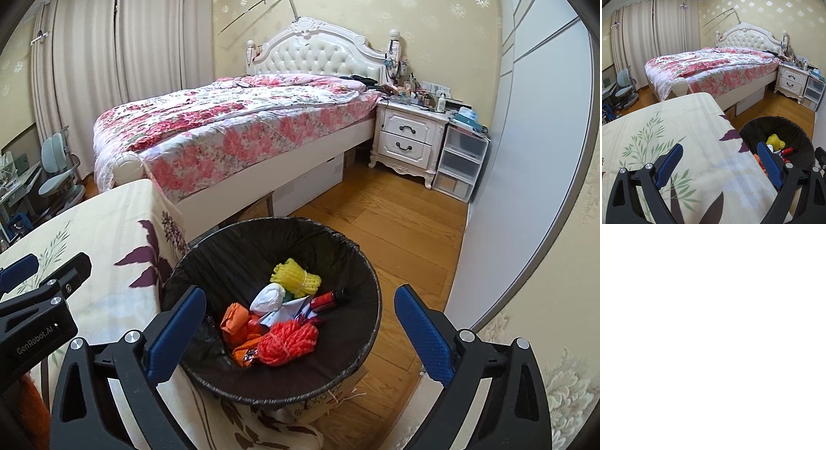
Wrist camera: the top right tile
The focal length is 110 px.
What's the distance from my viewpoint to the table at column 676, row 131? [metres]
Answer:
0.229
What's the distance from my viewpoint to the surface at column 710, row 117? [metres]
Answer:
0.263
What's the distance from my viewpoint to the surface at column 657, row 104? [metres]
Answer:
0.335
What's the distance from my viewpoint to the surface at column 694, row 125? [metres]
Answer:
0.243
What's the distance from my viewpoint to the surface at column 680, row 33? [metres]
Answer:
2.218
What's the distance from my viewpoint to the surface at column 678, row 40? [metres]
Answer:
2.301
